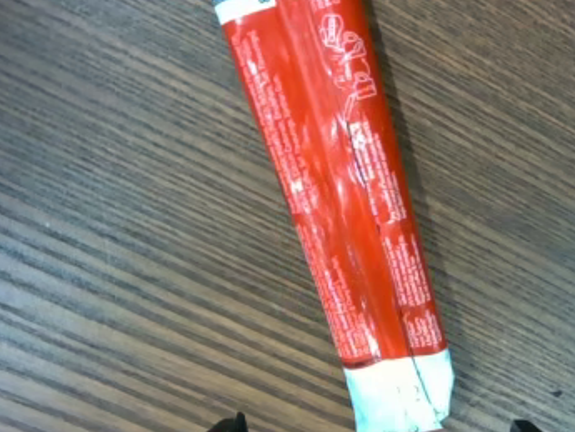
Question: Find the depth of the spot at pixel x=517, y=59. In meters, please.
Answer: 0.118

Question: From the camera, how far is the spot at pixel x=110, y=332 (meters)?
Answer: 0.152

Question: Estimate, in the real 3D scene, the distance from the spot at pixel x=382, y=140 to the spot at pixel x=517, y=59. In meters, please.
Answer: 0.037

Question: Guess how far the spot at pixel x=382, y=140 is from the lens. In meters, please.
Answer: 0.119

Question: I'd like the distance from the camera to the spot at pixel x=14, y=77. In meters, please.
Answer: 0.138

Question: I want to know how far the spot at pixel x=394, y=307 is from the camera. In meters, please.
Answer: 0.122

Question: In three-dimensional space, how far apart are the spot at pixel x=487, y=372 and the spot at pixel x=200, y=205 (meters)?
Answer: 0.087

Question: Give me the depth of the spot at pixel x=487, y=372. In meters, please.
Answer: 0.138

